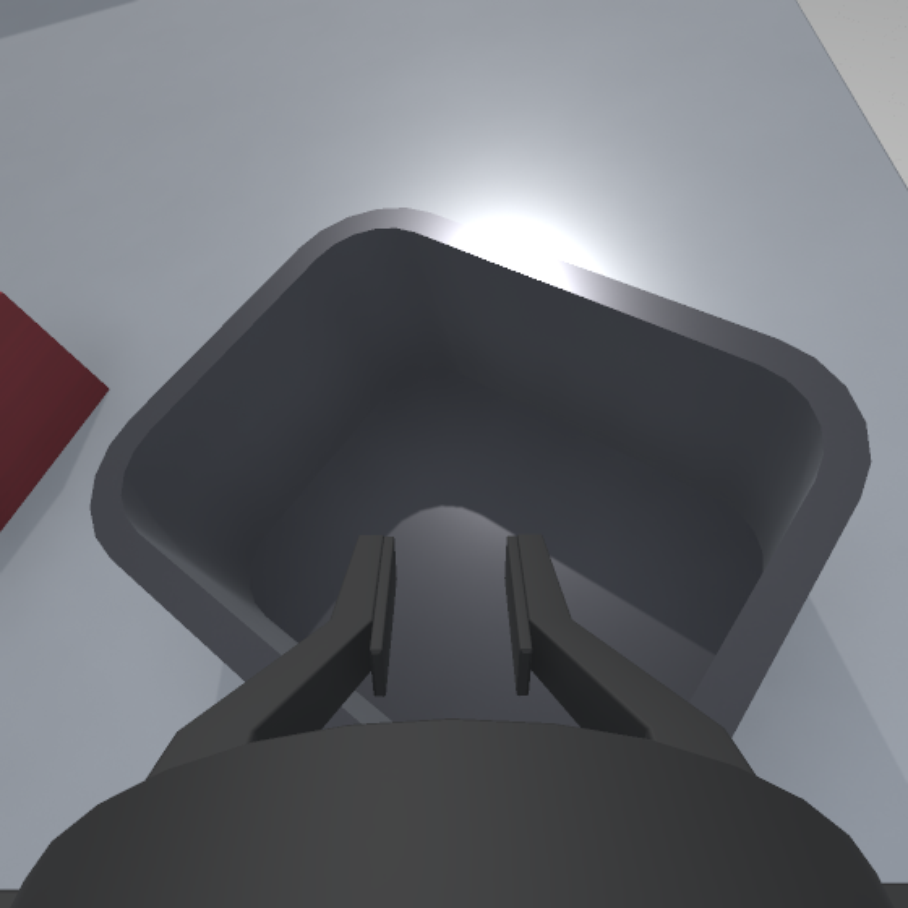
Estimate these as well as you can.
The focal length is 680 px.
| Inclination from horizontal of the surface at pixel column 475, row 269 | 90° |
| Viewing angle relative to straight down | 32° |
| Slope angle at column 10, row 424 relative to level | 90° |
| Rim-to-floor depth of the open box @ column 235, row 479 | 6.3cm |
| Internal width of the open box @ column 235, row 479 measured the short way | 9.9cm |
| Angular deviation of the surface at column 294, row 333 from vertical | 0° |
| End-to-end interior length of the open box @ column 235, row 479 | 12.9cm |
